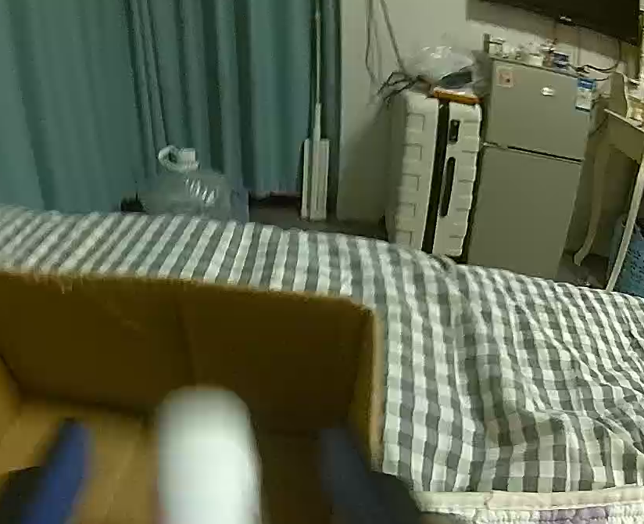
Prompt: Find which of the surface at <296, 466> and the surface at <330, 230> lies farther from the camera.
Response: The surface at <330, 230>.

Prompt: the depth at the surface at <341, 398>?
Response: 0.232m.

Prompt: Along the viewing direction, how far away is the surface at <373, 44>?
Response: 1.839m.

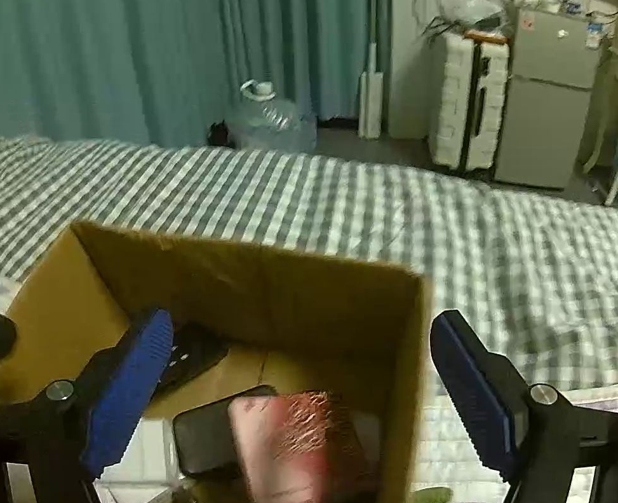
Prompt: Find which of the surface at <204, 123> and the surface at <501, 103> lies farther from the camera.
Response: The surface at <204, 123>.

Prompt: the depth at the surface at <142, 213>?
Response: 0.376m.

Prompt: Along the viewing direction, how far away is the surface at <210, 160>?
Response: 0.449m.

